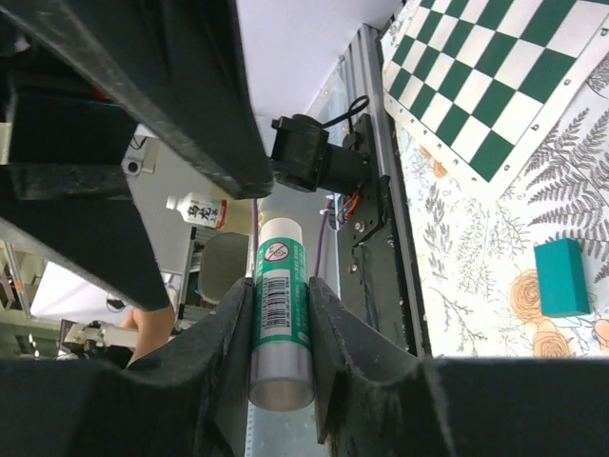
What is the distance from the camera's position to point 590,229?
0.926ft

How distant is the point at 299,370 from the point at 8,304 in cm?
513.2

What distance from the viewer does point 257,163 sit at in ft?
0.38

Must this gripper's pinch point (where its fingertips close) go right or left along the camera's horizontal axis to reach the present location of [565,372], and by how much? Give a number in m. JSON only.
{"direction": "right", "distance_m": 0.029}

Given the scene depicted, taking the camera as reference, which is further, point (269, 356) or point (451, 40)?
point (451, 40)

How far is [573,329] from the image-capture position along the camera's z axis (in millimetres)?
277

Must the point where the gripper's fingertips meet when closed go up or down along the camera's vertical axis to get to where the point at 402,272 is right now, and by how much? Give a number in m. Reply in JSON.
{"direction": "down", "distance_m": 0.030}

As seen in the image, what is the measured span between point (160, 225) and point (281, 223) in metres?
2.40

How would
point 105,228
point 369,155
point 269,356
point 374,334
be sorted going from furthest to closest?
point 369,155
point 105,228
point 269,356
point 374,334

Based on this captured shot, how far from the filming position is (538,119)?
0.34 m

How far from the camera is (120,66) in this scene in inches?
3.56

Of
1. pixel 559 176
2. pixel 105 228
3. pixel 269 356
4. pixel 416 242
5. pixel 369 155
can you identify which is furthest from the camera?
pixel 369 155

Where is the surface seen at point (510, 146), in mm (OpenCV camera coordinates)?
(176, -70, 360)

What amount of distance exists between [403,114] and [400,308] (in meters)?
0.25

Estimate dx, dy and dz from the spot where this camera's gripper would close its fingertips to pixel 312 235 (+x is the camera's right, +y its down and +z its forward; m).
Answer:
(0.021, -0.008, 0.561)

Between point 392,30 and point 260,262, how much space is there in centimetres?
57.2

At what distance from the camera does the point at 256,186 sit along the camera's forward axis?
11.3 centimetres

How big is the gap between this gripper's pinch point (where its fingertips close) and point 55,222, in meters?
0.10

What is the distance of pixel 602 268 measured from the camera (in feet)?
0.88

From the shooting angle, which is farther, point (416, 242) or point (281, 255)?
point (416, 242)

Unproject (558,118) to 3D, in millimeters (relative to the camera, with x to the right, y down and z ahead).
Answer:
(194, -84, 323)

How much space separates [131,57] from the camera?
93 mm

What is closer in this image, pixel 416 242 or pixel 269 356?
pixel 269 356

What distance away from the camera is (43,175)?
171 millimetres

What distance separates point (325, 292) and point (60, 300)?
11.071ft

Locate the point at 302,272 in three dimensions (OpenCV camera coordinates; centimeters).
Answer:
(-0.1, 1.6, 14.5)

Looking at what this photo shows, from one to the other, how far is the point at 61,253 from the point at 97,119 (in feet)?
0.19
